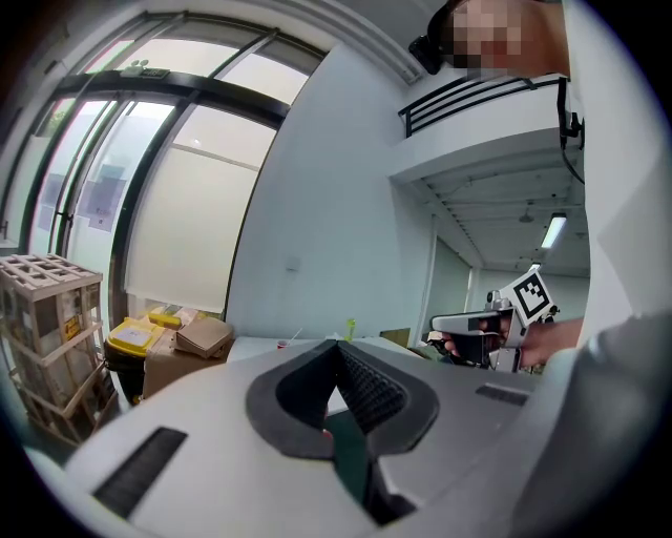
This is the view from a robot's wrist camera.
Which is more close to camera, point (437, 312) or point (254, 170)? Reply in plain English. Pretty sure it's point (254, 170).
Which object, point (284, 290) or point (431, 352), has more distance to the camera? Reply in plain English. I think point (431, 352).
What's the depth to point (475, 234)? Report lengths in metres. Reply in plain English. Maybe 2.84 m.
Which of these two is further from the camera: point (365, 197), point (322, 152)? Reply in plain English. The more distant is point (365, 197).
